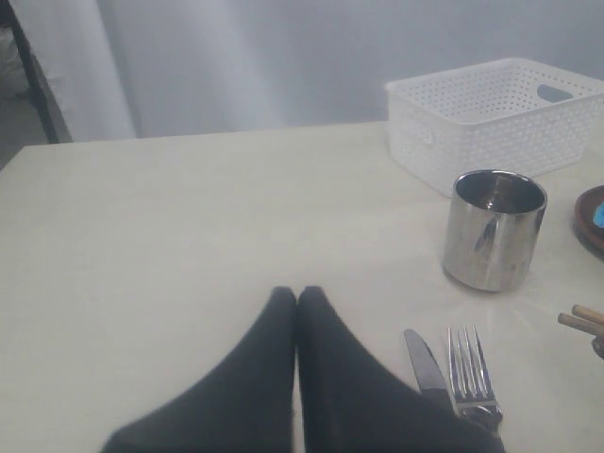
farther object (the point at (332, 415) | the point at (578, 270)) = The point at (578, 270).
farther object (the point at (159, 28) | the point at (461, 177)) = The point at (159, 28).
farther object (the point at (428, 331) | the point at (71, 284)) = The point at (71, 284).
depth of the point at (98, 336) = 0.369 m.
spatial distance the point at (578, 270) to the point at (98, 336) = 0.400 m.
est. distance the point at (159, 28) to the point at (71, 284) = 0.463 m.
